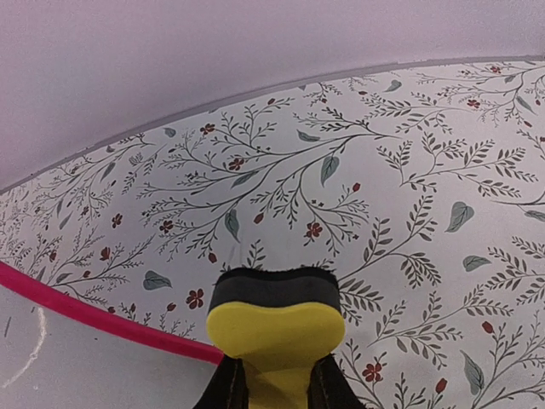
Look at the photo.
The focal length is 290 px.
The z-distance from the camera to the yellow eraser located at (274,336) is 7 cm.
The point at (367,121) has a depth from the camera of 27 cm.
From the yellow eraser located at (274,336) to the point at (214,195) it is 21 cm.
Seen from the camera, the point at (493,82) lies at a depth of 25 cm.
The point at (437,38) sits deeper in the scene than the point at (58,11), by 6 cm.
Depth comparison of the point at (83,140) and the point at (214,195): the farther is the point at (83,140).
